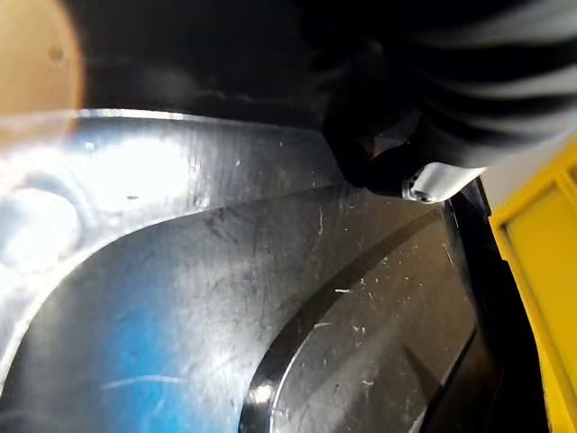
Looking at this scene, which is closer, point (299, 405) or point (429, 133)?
point (429, 133)

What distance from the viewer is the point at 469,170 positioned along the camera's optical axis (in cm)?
7.0

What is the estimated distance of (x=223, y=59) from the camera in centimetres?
7.8

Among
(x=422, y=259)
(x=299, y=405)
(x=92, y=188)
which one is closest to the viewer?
(x=92, y=188)

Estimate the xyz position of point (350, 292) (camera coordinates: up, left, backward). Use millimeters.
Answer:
(-38, -30, -148)

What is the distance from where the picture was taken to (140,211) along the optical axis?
96 mm

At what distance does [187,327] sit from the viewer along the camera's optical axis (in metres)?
0.075

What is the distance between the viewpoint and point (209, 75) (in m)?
0.085

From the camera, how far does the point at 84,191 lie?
7.5 centimetres

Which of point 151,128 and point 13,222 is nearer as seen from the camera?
point 13,222

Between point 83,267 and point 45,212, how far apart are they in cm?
3.5

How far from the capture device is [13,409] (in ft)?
0.155

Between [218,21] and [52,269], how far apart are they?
0.085 m

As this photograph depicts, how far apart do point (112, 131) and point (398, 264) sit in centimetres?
14.7

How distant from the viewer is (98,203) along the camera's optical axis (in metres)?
0.080

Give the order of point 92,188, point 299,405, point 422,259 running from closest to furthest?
point 92,188
point 299,405
point 422,259

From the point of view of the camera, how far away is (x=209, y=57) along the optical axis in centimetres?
7.6

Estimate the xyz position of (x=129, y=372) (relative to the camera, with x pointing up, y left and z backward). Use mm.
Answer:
(-34, 38, -61)

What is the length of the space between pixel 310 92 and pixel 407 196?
7.0 centimetres

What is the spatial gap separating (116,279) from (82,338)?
2.8cm

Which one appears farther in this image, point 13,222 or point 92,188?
point 92,188

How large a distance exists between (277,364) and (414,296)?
10.2 cm

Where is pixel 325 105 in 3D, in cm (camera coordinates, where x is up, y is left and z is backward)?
(4.7, -1.1, -10.7)
